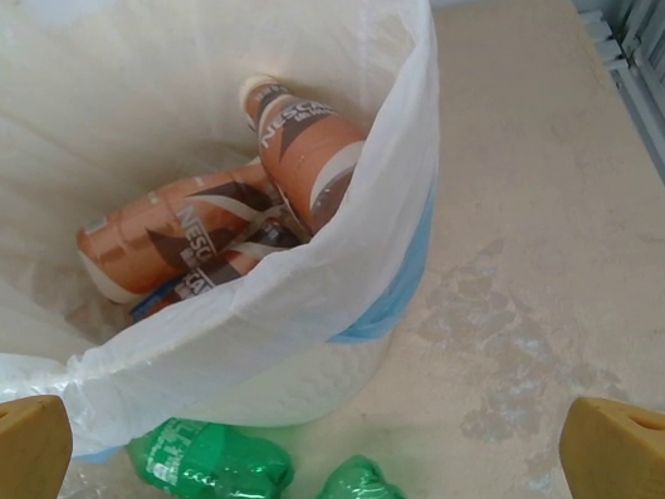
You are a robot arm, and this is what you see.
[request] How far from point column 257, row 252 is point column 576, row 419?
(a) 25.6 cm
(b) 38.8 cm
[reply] a
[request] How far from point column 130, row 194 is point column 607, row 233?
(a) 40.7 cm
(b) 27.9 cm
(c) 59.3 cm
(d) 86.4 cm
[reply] a
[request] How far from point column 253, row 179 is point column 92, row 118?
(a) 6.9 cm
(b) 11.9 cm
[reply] b
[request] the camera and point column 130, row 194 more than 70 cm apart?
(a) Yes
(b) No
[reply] b
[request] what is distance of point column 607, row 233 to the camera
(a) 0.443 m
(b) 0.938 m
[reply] a
